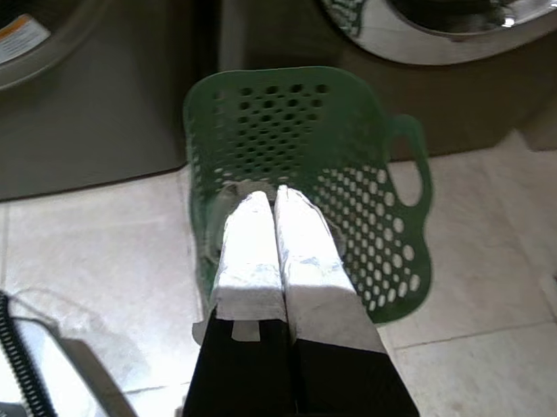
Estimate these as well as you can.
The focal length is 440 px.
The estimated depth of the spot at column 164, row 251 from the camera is 806 mm.
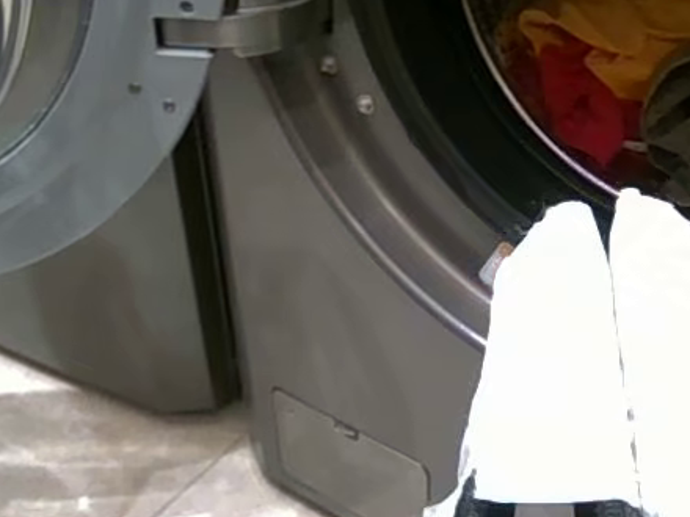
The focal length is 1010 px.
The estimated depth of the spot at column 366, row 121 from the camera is 694 mm.
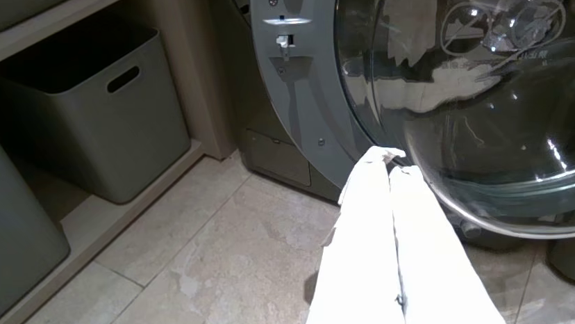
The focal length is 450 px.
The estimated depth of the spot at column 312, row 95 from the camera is 461 mm.
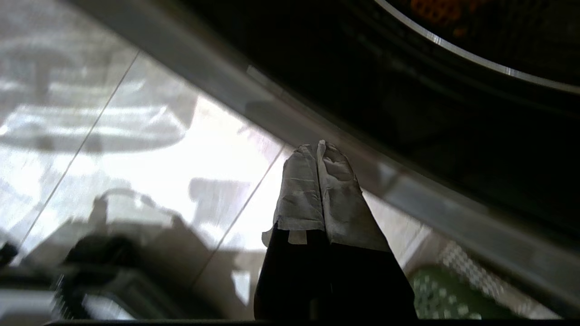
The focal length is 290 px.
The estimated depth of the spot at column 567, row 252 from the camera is 231 mm.
